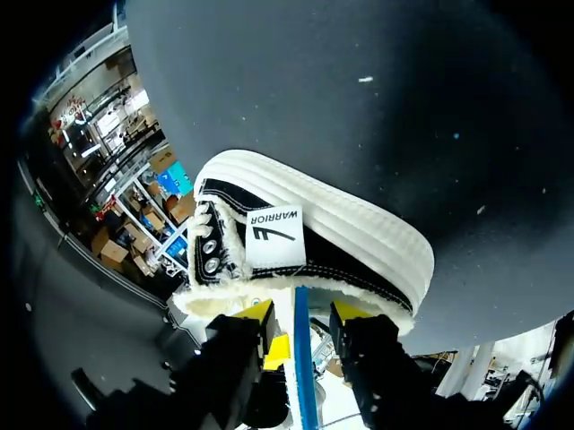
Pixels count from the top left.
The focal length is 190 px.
### Let me know the depth of point 374,241.
9 cm

### Find the depth of point 329,267.
10 cm

### How far does the camera sit from point 366,172?
9 cm

### Measure how far point 366,172 and point 446,250 are from each other.
7 cm

